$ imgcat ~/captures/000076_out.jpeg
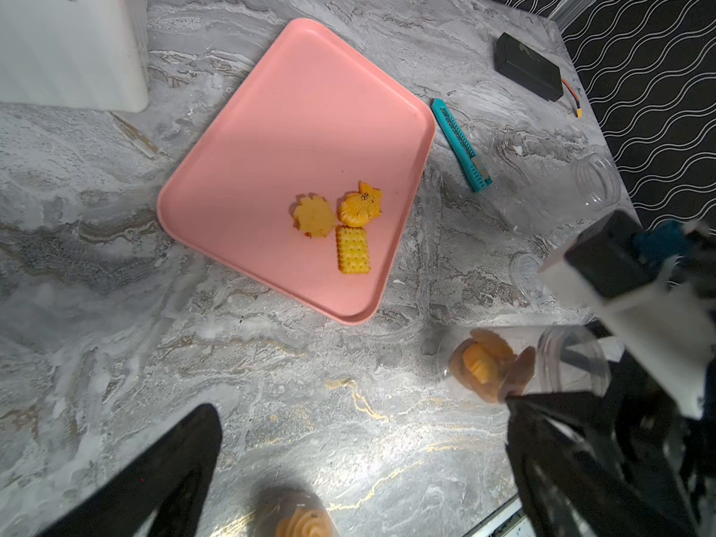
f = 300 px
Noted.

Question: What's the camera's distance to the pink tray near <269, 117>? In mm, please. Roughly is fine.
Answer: 321 mm or so.

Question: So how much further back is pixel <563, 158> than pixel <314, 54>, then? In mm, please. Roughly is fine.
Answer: Depth difference is 167 mm.

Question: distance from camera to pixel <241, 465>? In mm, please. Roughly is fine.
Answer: 246 mm from the camera.

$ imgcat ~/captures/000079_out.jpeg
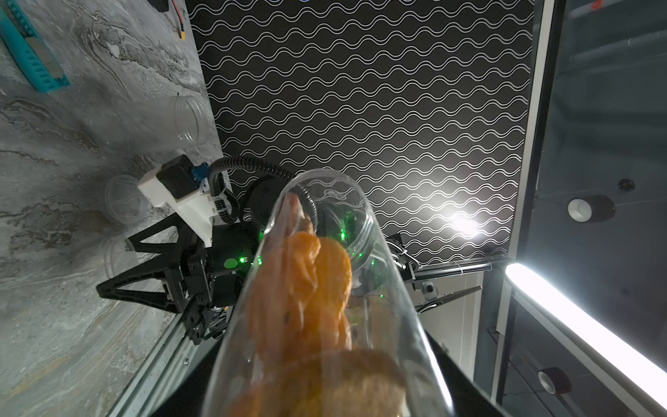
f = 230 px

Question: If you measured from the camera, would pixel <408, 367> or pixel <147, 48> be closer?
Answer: The nearer one is pixel <408, 367>.

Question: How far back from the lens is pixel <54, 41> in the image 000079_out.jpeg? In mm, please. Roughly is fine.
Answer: Pixel <54, 41> in the image 000079_out.jpeg sits about 259 mm away.

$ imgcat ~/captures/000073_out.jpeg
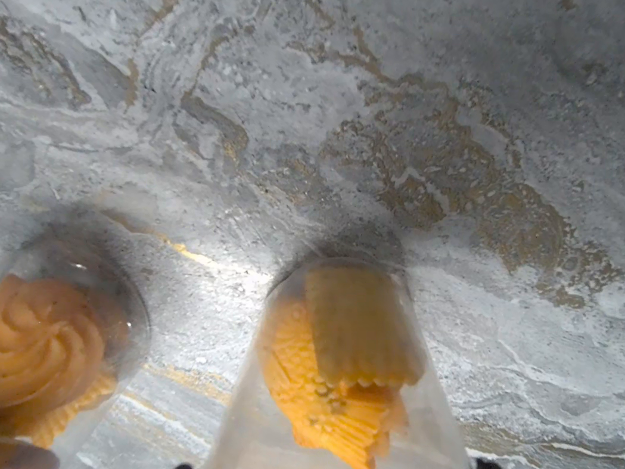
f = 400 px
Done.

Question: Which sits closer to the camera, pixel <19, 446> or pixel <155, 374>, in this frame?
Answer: Closer: pixel <19, 446>

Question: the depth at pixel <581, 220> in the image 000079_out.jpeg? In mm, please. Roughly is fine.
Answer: It's roughly 1622 mm from the lens.

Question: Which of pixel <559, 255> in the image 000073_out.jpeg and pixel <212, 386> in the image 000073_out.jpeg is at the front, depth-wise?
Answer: Pixel <559, 255> in the image 000073_out.jpeg is in front.

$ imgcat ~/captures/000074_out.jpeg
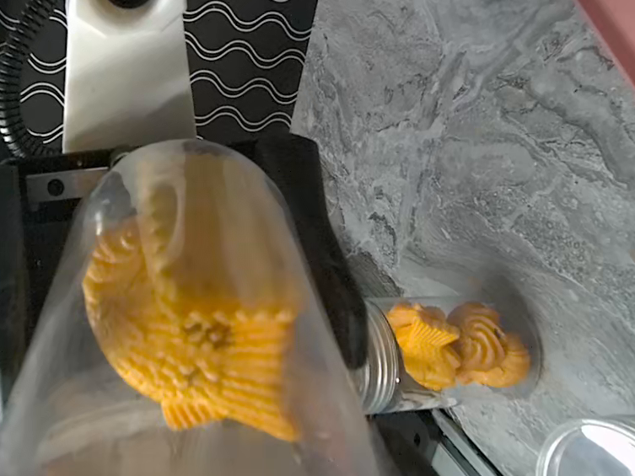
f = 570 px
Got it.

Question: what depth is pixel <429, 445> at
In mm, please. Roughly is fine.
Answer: 492 mm.

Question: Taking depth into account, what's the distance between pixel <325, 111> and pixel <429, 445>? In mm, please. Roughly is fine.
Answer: I get 322 mm.

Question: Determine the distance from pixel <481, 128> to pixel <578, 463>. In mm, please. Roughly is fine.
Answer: Around 251 mm.

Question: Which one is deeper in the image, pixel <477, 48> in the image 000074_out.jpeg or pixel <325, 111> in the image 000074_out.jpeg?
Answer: Pixel <325, 111> in the image 000074_out.jpeg lies farther out.

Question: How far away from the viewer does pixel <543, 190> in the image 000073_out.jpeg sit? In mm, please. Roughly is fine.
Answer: I'd estimate 142 mm.

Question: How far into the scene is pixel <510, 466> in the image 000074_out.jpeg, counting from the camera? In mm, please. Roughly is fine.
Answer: 442 mm, roughly.

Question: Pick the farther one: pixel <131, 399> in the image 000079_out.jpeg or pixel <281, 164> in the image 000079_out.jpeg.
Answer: Pixel <281, 164> in the image 000079_out.jpeg, I'd say.

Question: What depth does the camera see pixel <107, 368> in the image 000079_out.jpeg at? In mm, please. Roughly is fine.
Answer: Maybe 280 mm.

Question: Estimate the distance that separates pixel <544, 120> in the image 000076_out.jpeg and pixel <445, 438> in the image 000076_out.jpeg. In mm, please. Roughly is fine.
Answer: It's about 542 mm.

